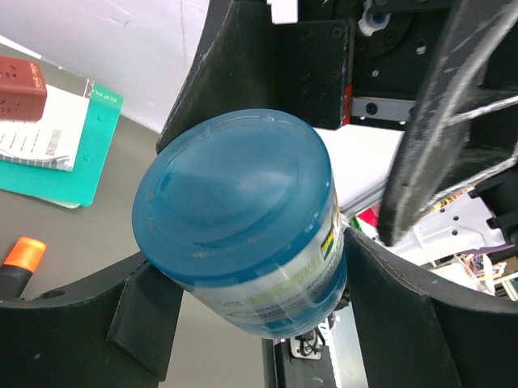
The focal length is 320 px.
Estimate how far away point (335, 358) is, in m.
0.57
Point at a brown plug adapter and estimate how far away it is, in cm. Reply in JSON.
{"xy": [22, 82], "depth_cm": 36.6}
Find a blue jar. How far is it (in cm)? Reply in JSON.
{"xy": [236, 212], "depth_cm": 8.2}
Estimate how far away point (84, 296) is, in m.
0.07
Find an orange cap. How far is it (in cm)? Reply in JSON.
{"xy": [26, 255], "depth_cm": 32.5}
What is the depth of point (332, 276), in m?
0.11
